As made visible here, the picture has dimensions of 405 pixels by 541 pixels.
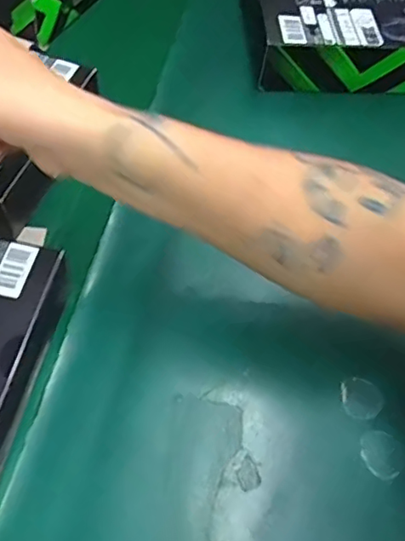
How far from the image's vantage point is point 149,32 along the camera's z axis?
76.2cm

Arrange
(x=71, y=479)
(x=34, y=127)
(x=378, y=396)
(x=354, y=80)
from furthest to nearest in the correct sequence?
(x=354, y=80)
(x=378, y=396)
(x=71, y=479)
(x=34, y=127)

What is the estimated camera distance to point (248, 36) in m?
0.55

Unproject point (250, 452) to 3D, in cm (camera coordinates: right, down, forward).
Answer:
(3.1, 11.8, 37.7)

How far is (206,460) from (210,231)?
15.0 cm

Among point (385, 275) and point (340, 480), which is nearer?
point (385, 275)

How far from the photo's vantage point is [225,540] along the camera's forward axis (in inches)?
14.17

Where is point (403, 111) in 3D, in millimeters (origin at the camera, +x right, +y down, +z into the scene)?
(200, -159, 579)

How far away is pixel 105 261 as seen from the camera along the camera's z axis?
1.435 feet

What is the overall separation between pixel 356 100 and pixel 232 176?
332mm

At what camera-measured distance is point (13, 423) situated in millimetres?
369

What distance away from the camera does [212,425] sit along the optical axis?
38.5 centimetres

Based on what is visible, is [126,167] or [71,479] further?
[71,479]

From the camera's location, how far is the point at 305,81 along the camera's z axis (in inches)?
21.42

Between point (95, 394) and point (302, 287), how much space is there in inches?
6.15

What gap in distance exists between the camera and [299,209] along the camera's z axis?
1.040 ft

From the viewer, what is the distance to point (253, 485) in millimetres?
368

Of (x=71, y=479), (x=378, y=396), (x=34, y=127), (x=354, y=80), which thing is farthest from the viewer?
(x=354, y=80)

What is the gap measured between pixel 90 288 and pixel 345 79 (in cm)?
31.7

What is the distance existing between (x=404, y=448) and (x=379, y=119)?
1.126ft

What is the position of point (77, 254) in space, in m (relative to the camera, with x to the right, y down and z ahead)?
(-0.097, -0.012, 0.438)

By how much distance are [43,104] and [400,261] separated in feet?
0.68
